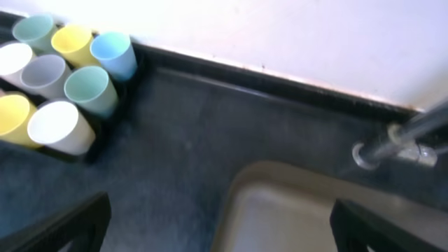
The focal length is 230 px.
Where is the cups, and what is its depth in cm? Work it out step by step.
Pixel: (89, 87)
Endpoints: (83, 107), (104, 70)
Apparent size = √((104 − 83)² + (107 − 70)²) = 43 px
Physical size ≈ 7.8 cm
Depth = focal length × physical size ÷ apparent size = 230 × 7.8 ÷ 43 = 41.7 cm
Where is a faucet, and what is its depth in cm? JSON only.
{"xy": [399, 141], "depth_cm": 34.4}
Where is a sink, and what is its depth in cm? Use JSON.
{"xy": [294, 211], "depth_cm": 37.9}
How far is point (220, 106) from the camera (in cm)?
47.6
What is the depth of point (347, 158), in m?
0.423
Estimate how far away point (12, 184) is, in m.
0.403
